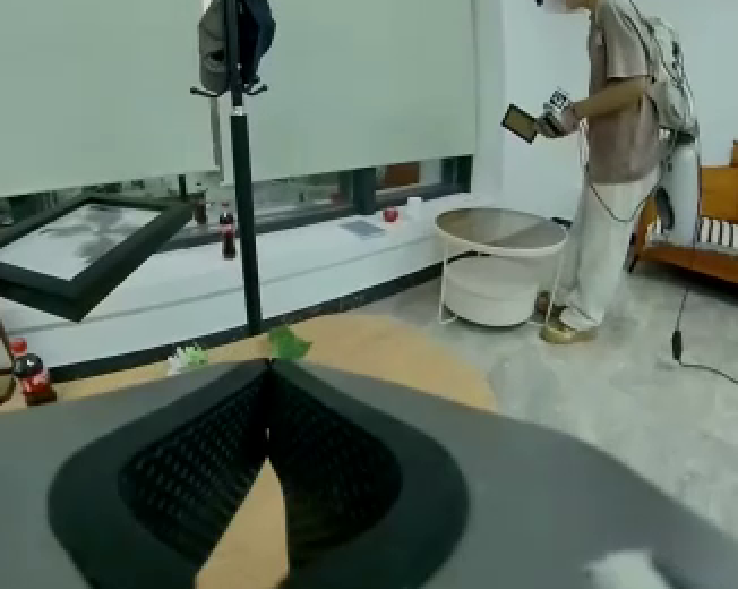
(1) what's the real distance the spot at pixel [494, 338] to the table at [417, 359]
(in m) Leave out the unit.
Solution: 0.93
(2) Can you tell how far the table at [417, 359] is from the camera, in m? Leave out the unit.
Solution: 0.78
(3) The spot at pixel [288, 105] is how far from the camera, in m? Leave out the unit.
Solution: 1.30
(4) Checking: how far is the spot at pixel [80, 157] from my camera right now, in m? Leave out the unit.
Solution: 0.89
(5) How far off is the spot at pixel [535, 14] from whoever took this picture, in m? Leave out the unit.
Solution: 1.81
